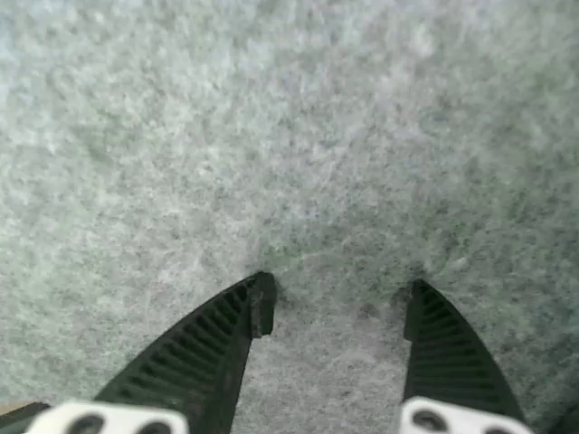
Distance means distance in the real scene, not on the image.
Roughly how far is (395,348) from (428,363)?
8.7 centimetres

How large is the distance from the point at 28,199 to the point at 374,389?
171 mm

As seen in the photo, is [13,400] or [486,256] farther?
[13,400]

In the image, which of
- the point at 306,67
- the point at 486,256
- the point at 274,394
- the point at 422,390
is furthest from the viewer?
the point at 274,394

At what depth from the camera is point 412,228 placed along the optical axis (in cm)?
16.0

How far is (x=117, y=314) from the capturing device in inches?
7.19

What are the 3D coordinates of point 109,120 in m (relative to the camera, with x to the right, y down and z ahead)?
(-0.070, -0.036, 0.151)

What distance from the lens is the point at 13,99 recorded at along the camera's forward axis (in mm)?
149

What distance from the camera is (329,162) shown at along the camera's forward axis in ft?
0.498

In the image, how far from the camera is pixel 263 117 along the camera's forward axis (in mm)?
147

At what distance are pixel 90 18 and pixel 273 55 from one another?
6.3 centimetres

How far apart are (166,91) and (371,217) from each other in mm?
89

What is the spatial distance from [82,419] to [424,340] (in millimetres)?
81

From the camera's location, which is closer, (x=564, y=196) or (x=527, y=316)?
(x=564, y=196)

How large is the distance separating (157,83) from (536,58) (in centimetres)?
12.8

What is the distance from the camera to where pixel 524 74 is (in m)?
0.136

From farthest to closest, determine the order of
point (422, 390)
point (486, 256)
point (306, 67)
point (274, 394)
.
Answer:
point (274, 394) > point (486, 256) > point (306, 67) > point (422, 390)

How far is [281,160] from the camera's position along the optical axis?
152 millimetres

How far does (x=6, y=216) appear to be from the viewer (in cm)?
16.7

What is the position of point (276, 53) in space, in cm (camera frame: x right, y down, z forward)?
(-0.8, -5.5, 13.8)

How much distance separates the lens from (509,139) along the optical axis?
0.145m

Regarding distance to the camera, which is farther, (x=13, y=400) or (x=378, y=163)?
(x=13, y=400)

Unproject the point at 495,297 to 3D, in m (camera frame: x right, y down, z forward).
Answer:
(0.080, 0.033, 0.170)
